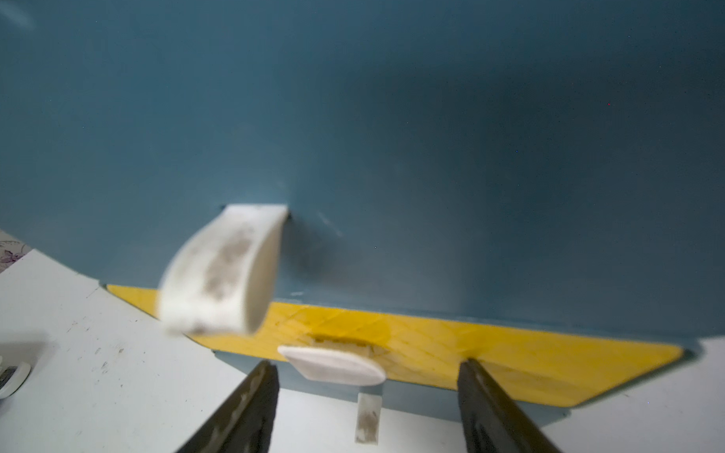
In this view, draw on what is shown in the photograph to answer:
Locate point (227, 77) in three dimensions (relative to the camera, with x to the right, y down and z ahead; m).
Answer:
(-0.019, -0.020, 0.038)

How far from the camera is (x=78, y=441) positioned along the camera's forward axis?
20.5 centimetres

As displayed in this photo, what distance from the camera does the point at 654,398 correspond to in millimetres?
163

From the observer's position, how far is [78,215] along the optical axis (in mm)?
62

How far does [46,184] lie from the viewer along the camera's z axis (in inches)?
2.19

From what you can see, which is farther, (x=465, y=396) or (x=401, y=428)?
(x=401, y=428)

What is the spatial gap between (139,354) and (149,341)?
1.2 cm

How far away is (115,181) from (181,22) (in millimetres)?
36

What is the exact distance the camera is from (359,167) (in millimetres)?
45

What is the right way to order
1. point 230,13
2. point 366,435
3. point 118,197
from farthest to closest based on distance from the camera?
1. point 366,435
2. point 118,197
3. point 230,13

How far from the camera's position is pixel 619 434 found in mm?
156

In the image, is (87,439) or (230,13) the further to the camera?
(87,439)

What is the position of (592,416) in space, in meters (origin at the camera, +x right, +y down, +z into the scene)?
(0.140, 0.108, 0.162)

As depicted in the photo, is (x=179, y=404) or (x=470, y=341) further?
(x=179, y=404)

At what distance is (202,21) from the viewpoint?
0.111ft

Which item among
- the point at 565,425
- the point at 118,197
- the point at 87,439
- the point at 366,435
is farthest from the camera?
the point at 87,439

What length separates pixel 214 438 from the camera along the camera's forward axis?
0.202 feet

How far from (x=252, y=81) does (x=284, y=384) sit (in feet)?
0.661

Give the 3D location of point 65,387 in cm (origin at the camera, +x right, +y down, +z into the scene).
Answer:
(-26.5, 13.3, 23.5)

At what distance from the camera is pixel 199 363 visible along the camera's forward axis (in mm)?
226

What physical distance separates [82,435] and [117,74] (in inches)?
11.93

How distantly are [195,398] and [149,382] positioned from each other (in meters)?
0.050
